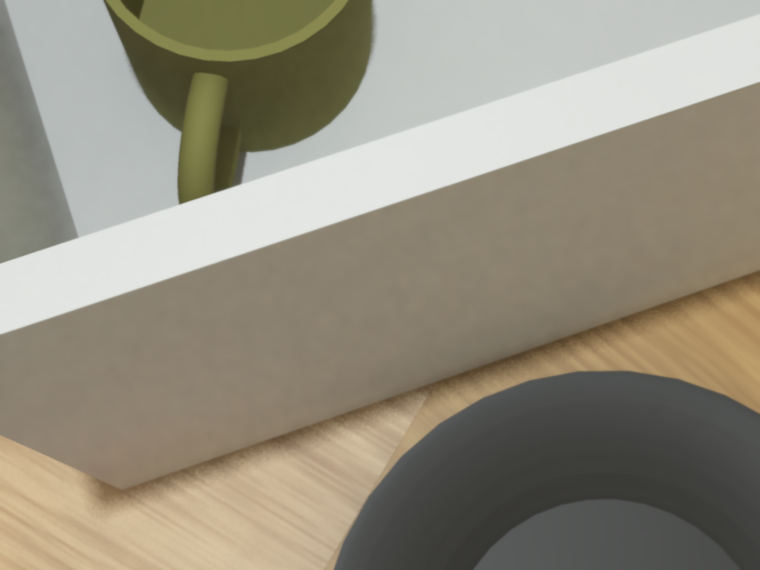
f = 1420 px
The mug at pixel (249, 82) has a depth from the camera of 382 millimeters.
Relative to the camera, the point at (343, 143) sits at a depth of 442 millimeters.
As the crow flies, the point at (601, 59) to the mug at pixel (249, 82) is 126 millimeters.
The vector from the point at (343, 143) to the point at (283, 167) has a length of 20 millimeters.
The picture puts the point at (283, 167) at a depth of 440 millimeters.
Along the camera's viewing axis, the point at (104, 37) is 449 millimeters out.
